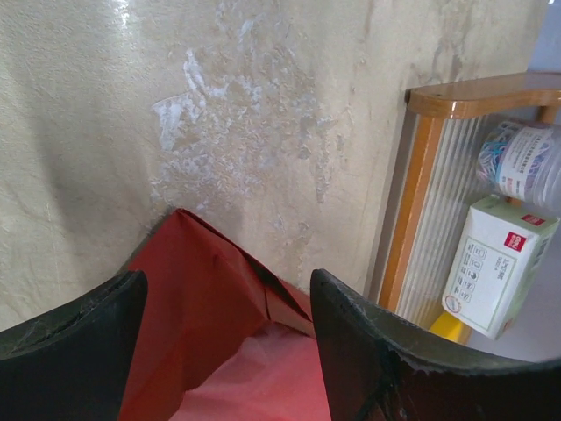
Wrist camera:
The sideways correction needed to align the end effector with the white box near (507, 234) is 21 centimetres to the right.
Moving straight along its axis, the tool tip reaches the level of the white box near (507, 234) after 10 centimetres.
